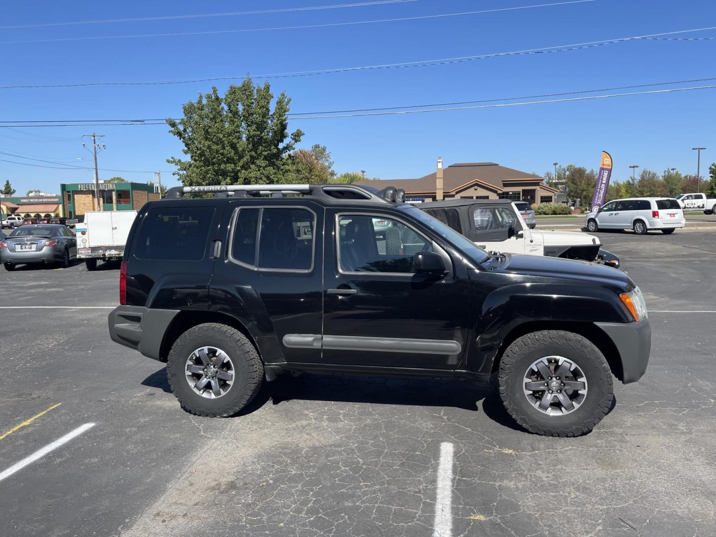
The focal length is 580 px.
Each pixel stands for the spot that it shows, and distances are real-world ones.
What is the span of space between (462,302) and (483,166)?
71.6 m

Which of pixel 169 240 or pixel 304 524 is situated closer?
pixel 304 524

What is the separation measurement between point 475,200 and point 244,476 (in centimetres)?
712

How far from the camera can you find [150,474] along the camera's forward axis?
4120 mm

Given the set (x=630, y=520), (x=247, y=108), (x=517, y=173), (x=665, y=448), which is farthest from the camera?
(x=517, y=173)

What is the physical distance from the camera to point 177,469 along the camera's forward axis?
4.19m

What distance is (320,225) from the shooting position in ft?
16.5

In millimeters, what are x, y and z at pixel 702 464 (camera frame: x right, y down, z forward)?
(2454, 1394, 4118)

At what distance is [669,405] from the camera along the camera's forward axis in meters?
5.31

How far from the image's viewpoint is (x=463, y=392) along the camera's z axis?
5.80 m

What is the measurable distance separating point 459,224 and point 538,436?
5578 mm

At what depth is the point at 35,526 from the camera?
3.46 metres

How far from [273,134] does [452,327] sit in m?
30.2

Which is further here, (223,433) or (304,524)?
(223,433)

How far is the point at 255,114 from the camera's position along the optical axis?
32.4 metres

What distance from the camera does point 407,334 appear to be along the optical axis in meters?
4.80

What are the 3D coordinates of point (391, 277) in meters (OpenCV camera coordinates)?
(0.28, 0.08, 4.80)

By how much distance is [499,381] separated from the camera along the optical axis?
4712 millimetres

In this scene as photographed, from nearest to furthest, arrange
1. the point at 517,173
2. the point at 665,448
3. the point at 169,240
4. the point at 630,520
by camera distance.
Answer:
the point at 630,520, the point at 665,448, the point at 169,240, the point at 517,173

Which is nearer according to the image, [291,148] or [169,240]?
[169,240]

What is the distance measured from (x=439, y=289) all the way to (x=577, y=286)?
1.08 meters

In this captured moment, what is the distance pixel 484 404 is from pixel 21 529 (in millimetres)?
3794

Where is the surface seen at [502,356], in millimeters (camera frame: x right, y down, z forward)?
(1203, 731, 4821)
